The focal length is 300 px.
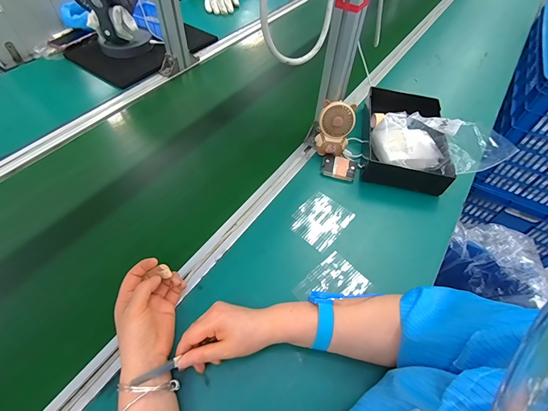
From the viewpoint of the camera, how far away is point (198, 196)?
2.485 ft

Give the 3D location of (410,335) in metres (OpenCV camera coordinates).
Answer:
(0.151, 0.144, 0.333)

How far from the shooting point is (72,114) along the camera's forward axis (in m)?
0.93

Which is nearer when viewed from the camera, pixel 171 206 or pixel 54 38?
pixel 171 206

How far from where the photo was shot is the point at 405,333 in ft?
1.12

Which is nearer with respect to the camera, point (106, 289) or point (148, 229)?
point (106, 289)

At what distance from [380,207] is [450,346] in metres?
0.31

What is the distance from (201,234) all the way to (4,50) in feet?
2.27

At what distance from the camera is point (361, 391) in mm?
386

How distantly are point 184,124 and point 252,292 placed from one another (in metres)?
0.46

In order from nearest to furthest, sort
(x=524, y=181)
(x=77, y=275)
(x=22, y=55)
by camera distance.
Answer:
1. (x=77, y=275)
2. (x=22, y=55)
3. (x=524, y=181)

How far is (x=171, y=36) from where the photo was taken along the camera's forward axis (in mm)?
739

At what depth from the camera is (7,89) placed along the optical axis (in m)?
0.79

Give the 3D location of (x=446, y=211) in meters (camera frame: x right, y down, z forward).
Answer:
(0.336, 0.013, 0.586)

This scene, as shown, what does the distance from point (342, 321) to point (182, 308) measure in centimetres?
22.3

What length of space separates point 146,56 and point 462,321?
0.90 m

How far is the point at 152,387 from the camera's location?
33.3 cm

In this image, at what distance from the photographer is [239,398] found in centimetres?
38.2

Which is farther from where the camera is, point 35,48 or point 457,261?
point 35,48

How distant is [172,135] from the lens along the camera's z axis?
28.53 inches

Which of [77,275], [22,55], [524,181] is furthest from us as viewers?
[524,181]

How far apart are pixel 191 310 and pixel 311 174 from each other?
34.1 centimetres

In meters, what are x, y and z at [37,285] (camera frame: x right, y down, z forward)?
(-0.406, 0.137, 0.517)
